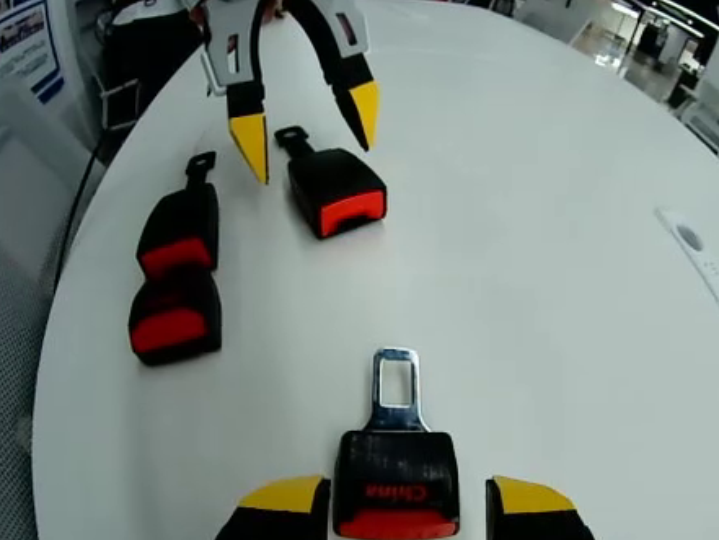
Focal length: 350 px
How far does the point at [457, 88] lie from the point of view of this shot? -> The depth is 40.6 centimeters.
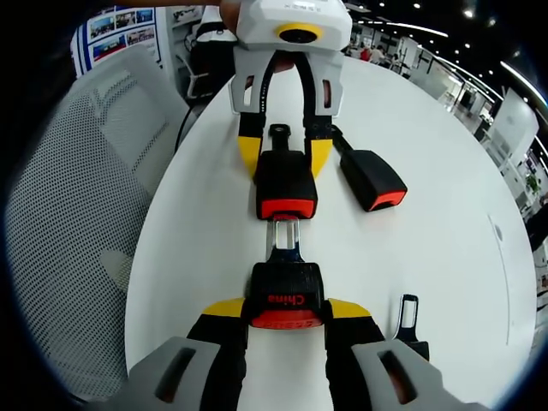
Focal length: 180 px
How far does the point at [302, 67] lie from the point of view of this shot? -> The depth is 12.3 centimeters.
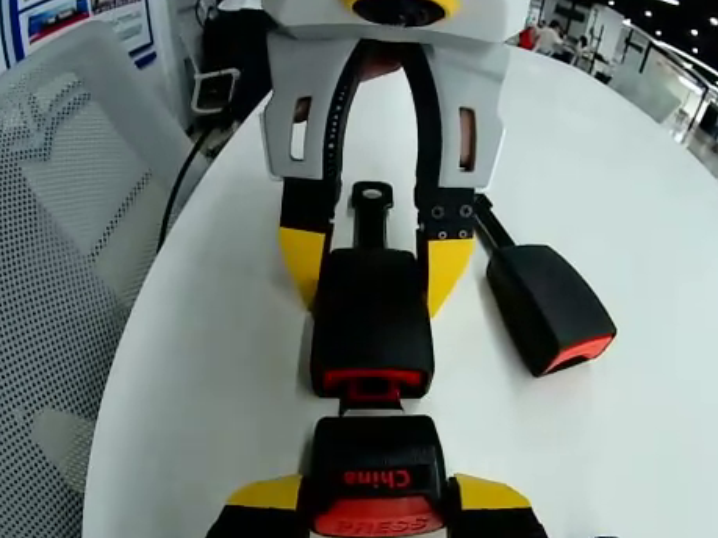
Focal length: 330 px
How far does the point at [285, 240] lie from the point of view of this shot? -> The depth is 14.9 centimeters.
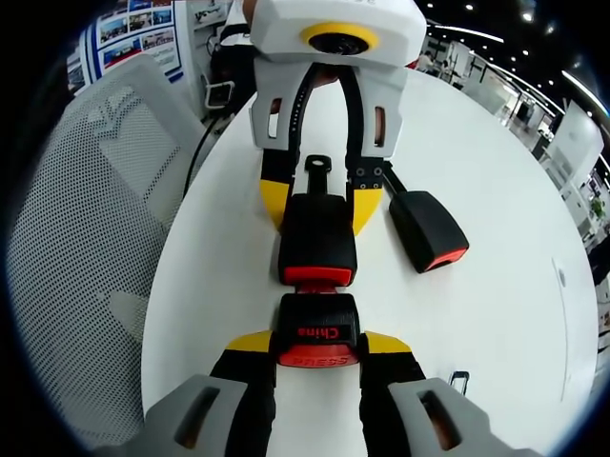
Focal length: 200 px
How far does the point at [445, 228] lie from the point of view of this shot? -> The depth is 14.8 centimeters.
